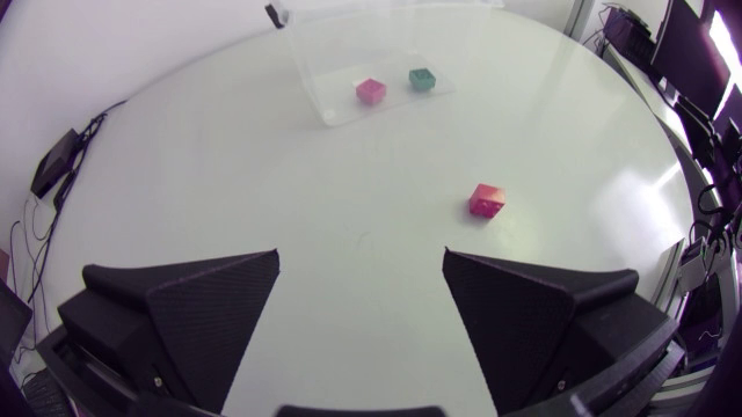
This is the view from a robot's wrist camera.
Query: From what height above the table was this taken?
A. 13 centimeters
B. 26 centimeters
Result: B
